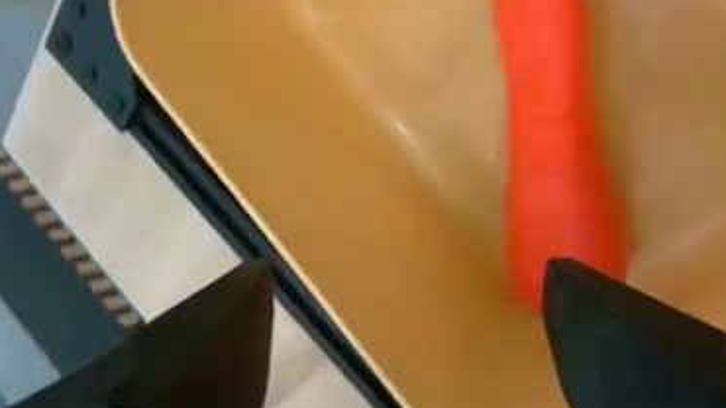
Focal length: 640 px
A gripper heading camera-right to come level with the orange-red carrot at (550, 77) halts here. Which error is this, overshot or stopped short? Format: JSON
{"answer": "stopped short"}

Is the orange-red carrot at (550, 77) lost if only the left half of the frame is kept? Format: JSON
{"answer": "yes"}

